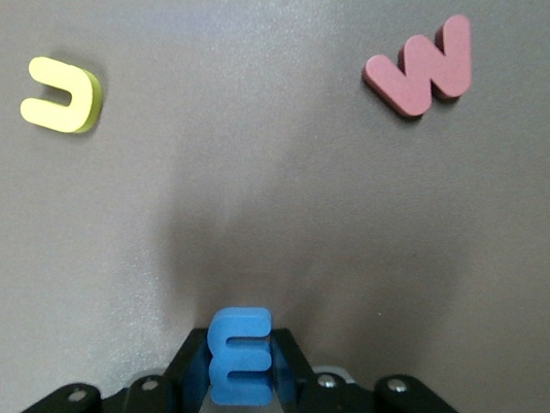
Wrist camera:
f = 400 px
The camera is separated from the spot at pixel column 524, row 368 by 6.0 in.
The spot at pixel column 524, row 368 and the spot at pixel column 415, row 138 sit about 3.9 in from each other.
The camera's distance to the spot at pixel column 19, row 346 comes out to 6.3 in.
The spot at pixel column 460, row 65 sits 5.1 in from the camera.
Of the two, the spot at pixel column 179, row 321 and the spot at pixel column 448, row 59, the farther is the spot at pixel column 179, row 321.
